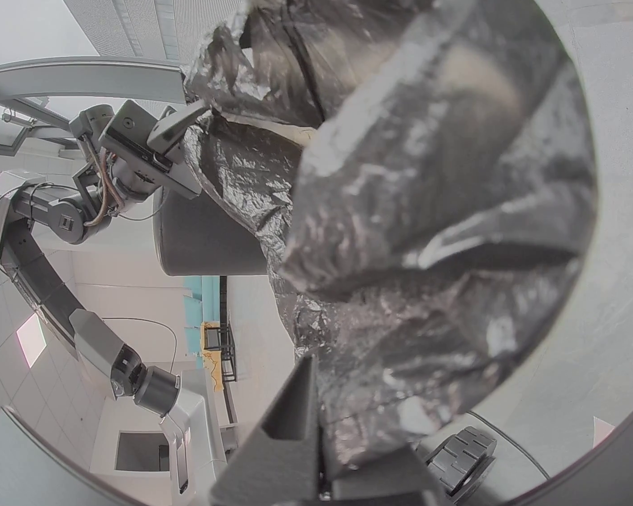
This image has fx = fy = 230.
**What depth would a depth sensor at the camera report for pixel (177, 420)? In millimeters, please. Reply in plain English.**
Pixel (177, 420) sits about 317 millimeters away.

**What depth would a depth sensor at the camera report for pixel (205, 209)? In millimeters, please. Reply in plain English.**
Pixel (205, 209) sits about 361 millimeters away.

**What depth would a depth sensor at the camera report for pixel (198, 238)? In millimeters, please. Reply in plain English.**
Pixel (198, 238) sits about 377 millimeters away.

